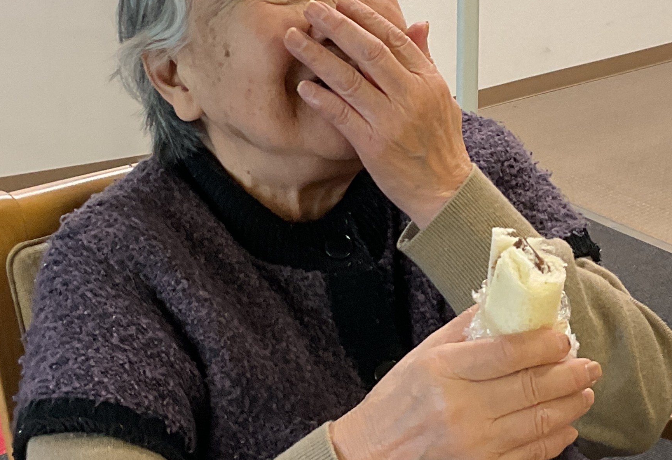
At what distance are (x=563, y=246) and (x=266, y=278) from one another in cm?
28

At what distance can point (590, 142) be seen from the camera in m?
4.41

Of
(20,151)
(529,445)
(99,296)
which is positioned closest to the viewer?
(529,445)

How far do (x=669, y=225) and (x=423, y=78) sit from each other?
274 centimetres

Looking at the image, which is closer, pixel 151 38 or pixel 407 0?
pixel 151 38

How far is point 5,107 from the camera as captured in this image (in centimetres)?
396

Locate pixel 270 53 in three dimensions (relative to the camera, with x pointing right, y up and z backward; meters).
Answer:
(-0.06, 0.16, -1.07)

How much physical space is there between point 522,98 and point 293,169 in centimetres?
397

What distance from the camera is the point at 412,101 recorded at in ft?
3.35

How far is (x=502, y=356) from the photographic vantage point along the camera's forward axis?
77 cm

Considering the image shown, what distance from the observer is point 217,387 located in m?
1.03

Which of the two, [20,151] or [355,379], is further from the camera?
[20,151]

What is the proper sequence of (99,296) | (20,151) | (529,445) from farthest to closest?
(20,151) → (99,296) → (529,445)

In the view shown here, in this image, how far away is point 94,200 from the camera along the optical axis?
1110 millimetres

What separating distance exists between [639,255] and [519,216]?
243 centimetres

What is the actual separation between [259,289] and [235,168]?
0.43 feet

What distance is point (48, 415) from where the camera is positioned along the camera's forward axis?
94cm

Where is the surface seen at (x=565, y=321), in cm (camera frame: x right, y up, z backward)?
(16, -6, -82)

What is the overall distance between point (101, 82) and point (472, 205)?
321 cm

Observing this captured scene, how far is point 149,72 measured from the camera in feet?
3.81

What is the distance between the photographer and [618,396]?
3.66ft

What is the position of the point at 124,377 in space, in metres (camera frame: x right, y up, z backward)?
(-0.17, -0.12, -0.96)

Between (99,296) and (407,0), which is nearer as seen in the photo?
(99,296)
